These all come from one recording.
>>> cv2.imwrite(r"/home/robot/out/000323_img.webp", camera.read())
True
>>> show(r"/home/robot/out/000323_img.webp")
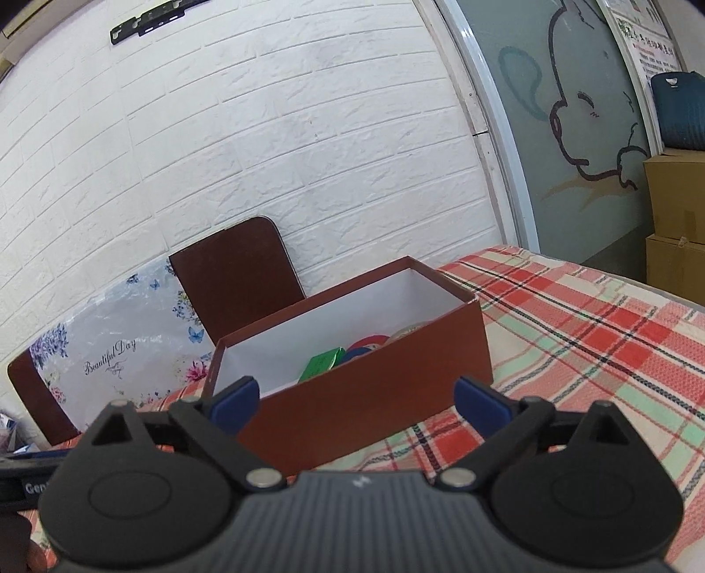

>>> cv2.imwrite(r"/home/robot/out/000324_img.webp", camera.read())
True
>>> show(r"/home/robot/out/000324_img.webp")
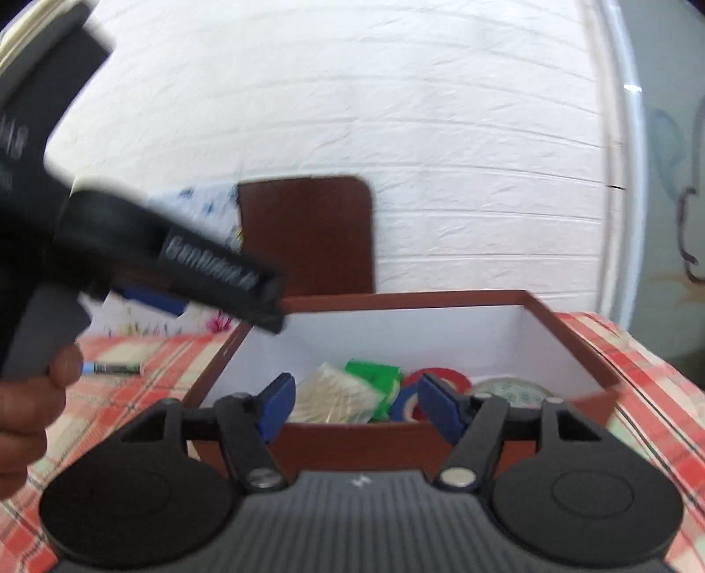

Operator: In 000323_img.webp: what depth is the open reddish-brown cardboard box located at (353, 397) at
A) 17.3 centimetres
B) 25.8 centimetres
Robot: B) 25.8 centimetres
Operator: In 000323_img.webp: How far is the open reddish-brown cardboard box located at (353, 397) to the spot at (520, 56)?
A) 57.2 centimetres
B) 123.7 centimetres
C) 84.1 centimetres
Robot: C) 84.1 centimetres
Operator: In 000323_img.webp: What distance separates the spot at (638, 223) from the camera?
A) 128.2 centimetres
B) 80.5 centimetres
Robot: B) 80.5 centimetres
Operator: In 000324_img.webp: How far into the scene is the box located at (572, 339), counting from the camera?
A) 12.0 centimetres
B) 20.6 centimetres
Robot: B) 20.6 centimetres
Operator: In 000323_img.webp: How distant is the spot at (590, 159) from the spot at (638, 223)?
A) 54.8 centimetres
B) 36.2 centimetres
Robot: B) 36.2 centimetres
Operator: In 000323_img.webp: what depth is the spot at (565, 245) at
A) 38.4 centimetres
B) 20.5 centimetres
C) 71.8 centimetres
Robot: C) 71.8 centimetres
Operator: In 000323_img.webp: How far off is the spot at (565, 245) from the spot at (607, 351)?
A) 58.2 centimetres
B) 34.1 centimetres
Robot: A) 58.2 centimetres
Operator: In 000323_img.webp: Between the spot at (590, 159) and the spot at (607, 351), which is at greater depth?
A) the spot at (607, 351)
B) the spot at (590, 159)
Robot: B) the spot at (590, 159)
